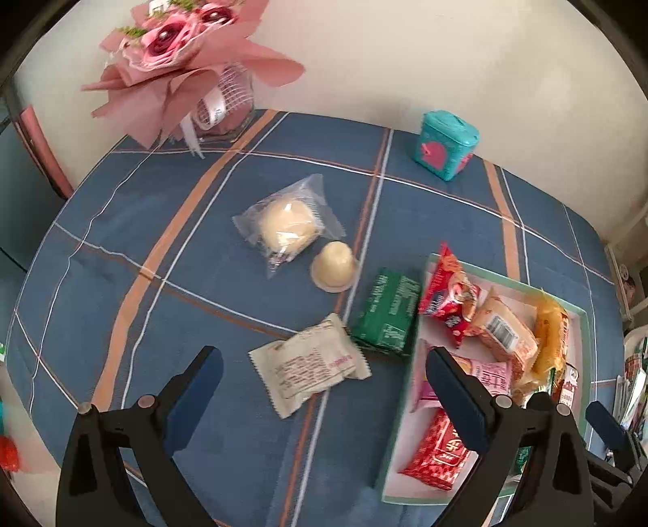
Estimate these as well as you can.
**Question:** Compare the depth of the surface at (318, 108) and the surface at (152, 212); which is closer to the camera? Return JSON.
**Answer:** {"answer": "surface at (152, 212)"}

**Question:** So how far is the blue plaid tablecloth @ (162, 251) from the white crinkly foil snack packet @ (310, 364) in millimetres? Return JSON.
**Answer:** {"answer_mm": 218}

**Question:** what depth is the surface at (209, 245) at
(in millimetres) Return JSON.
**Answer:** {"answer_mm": 261}

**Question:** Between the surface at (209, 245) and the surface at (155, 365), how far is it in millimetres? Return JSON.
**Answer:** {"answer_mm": 145}

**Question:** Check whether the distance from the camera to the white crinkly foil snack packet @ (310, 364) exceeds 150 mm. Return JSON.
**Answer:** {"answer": true}

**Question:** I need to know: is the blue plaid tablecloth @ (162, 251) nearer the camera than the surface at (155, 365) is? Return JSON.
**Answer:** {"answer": false}

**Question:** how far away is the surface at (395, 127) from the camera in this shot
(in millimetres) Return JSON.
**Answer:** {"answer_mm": 388}

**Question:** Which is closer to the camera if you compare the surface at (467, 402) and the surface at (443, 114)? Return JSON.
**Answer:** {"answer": "surface at (467, 402)"}

